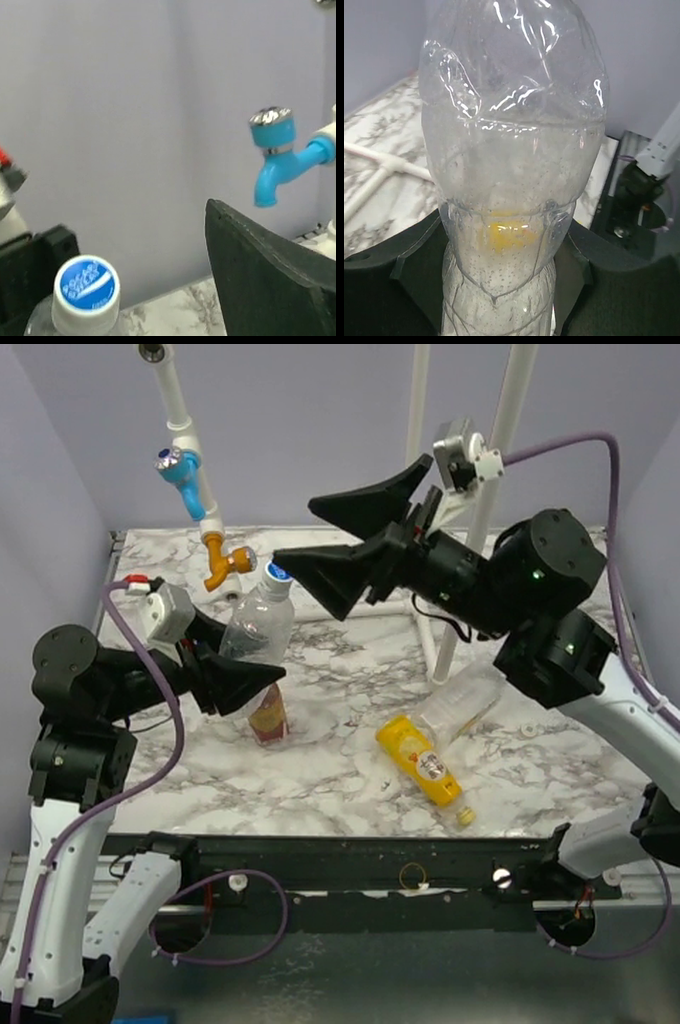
- The cap near 88,286 within 4 inches of the fingers' ends?
- Yes
